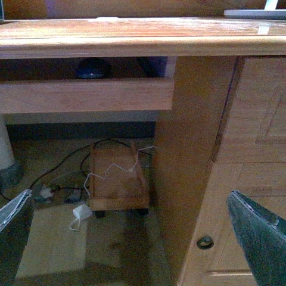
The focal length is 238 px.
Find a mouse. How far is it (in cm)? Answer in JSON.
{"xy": [93, 68], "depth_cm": 36.4}
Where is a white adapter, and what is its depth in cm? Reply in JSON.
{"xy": [80, 212], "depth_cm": 113.2}
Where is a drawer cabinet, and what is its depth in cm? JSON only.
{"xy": [264, 119], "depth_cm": 40.8}
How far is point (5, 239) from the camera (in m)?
0.08
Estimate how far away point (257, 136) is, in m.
0.43
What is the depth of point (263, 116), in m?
0.40
